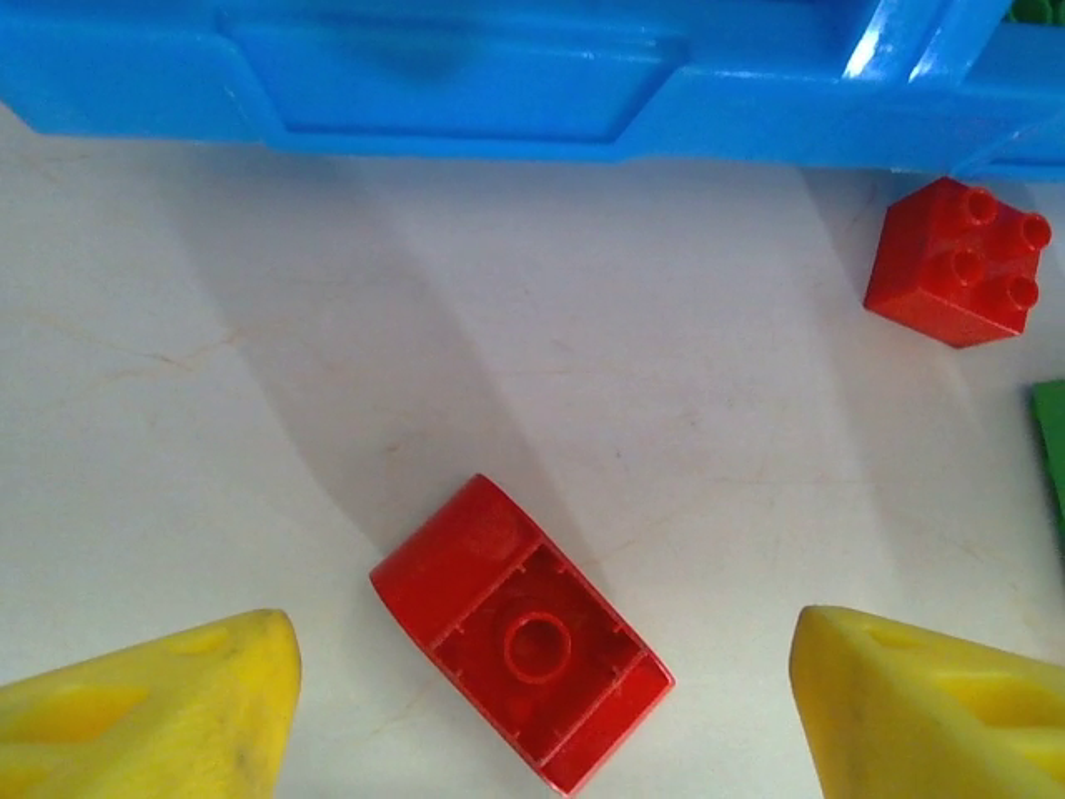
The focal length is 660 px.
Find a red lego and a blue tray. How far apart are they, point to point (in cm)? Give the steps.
Red lego: at (478, 586), depth ~ 12.7 cm
Blue tray: at (901, 84), depth ~ 11.6 cm
Offset across the image ~ 12.0 cm
Depth offset = 12.7 - 11.6 = 1.1 cm
Distance = sqrt(offset across the image**2 + depth offset**2) = sqrt(12.0**2 + 1.1**2) = 12.1 cm
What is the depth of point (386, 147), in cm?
12.8
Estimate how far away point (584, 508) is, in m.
0.152
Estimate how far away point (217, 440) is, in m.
0.139
